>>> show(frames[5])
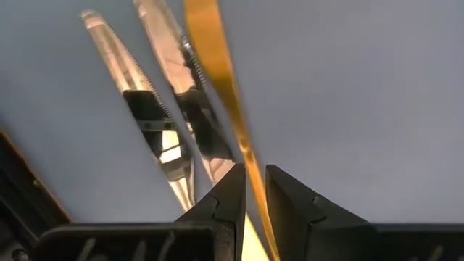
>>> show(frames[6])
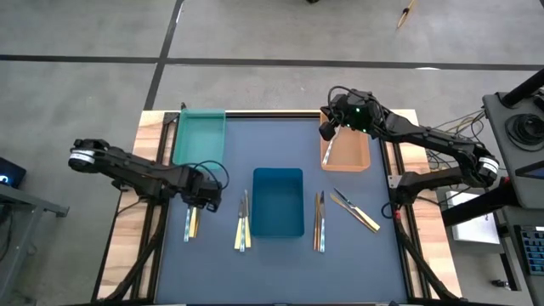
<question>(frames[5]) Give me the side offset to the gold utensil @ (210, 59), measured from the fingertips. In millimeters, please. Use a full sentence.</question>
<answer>The horizontal offset in the image from the tool tip to the gold utensil @ (210, 59) is 21 mm to the left.</answer>
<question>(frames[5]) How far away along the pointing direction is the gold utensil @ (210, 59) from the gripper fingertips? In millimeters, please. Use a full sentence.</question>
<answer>The forward distance from the fingertips along the approach axis to the gold utensil @ (210, 59) is 16 mm.</answer>
